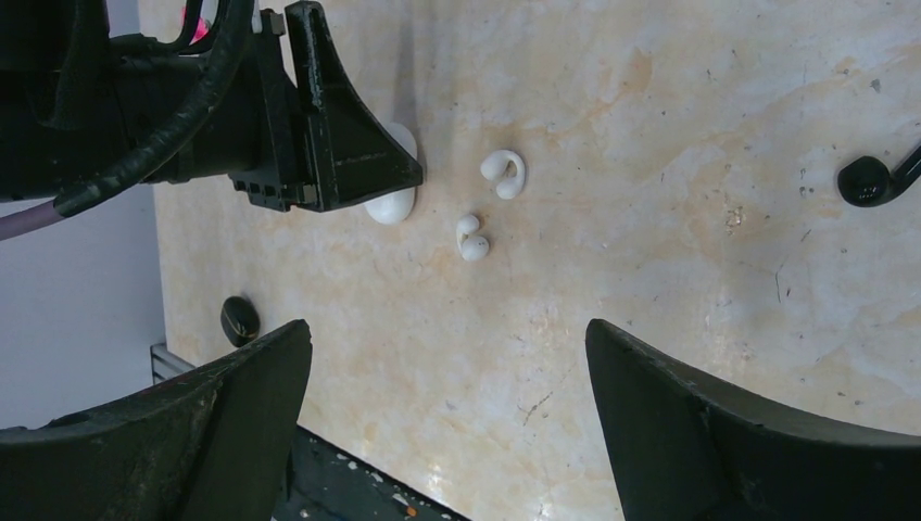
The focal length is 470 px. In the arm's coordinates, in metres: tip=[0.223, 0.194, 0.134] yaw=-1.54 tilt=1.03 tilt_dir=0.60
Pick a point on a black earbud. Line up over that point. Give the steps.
Black earbud: pixel (871, 187)
Where the gripper would land: (609, 293)
Error right in the image ≈ 0.101 m
Error up in the image ≈ 0.048 m
Image right, in the arm's axes = (cos(yaw), sin(yaw)) = (cos(-1.54), sin(-1.54)) = (0.031, -1.000)
Image up, in the arm's axes = (-sin(yaw), cos(yaw)) = (1.000, 0.031)
Move = error right · image right + error up · image up = 0.101 · (0.031, -1.000) + 0.048 · (1.000, 0.031) = (0.051, -0.100) m
Target = tip + move = (0.223, 0.194) + (0.051, -0.100) = (0.274, 0.094) m
Length of the move = √(0.051² + (-0.100)²) = 0.112 m
Lined up already (within 0.02 m)? 0.112 ≥ 0.02, so no
